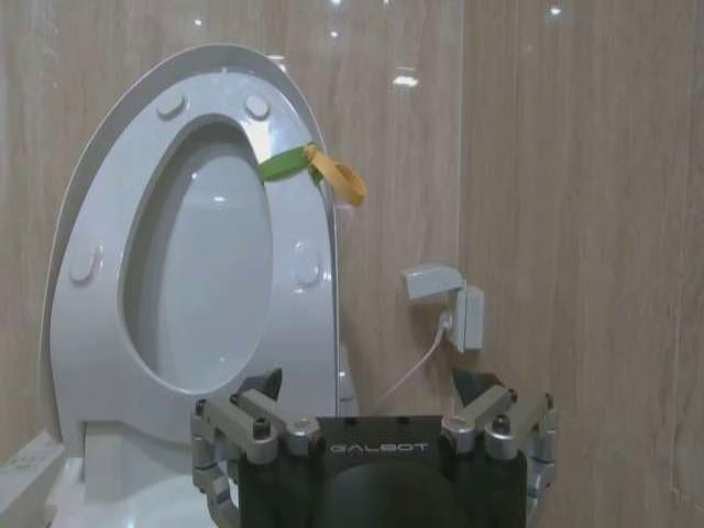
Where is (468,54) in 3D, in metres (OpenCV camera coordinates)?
(0.281, -0.401, 0.883)

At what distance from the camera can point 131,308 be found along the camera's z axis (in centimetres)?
48.3

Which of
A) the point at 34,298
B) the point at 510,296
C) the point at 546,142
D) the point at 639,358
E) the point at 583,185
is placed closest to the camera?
the point at 639,358

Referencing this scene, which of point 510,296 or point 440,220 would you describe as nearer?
point 510,296

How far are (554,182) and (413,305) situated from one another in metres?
0.379

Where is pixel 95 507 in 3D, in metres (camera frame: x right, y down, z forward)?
(-0.345, 0.237, 0.468)

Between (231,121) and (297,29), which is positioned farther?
(297,29)

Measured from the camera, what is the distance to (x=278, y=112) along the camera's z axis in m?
0.547

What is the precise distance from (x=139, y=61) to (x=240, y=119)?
46.9 cm

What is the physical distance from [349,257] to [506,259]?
346 mm

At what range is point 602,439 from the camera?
0.462 m

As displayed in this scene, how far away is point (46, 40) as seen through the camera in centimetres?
80.9

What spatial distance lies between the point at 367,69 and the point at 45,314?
72.3 centimetres

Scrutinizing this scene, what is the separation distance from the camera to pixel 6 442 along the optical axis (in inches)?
30.56

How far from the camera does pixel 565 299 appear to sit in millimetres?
541

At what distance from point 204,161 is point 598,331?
60.3 centimetres

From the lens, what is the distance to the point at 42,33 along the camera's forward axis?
80.9 cm

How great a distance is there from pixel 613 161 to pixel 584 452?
0.980 feet

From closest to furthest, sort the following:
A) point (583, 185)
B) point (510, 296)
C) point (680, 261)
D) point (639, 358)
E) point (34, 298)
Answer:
point (680, 261) < point (639, 358) < point (583, 185) < point (510, 296) < point (34, 298)

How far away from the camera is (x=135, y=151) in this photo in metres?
0.520

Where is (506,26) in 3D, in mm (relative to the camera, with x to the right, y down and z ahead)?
(321, -386, 751)

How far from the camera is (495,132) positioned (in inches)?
31.18
